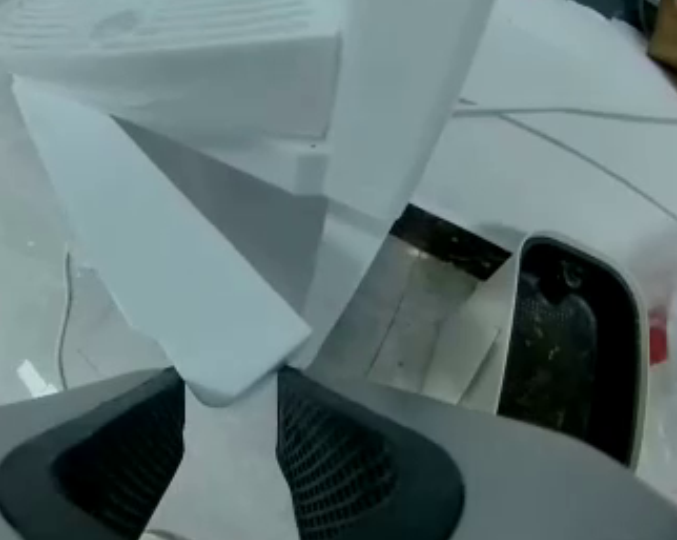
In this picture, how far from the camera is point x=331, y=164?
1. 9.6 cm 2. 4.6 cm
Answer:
1.
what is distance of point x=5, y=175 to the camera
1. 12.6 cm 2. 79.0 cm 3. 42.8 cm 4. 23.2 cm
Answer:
4.
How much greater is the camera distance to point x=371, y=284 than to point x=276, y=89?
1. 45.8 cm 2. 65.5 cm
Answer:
1.
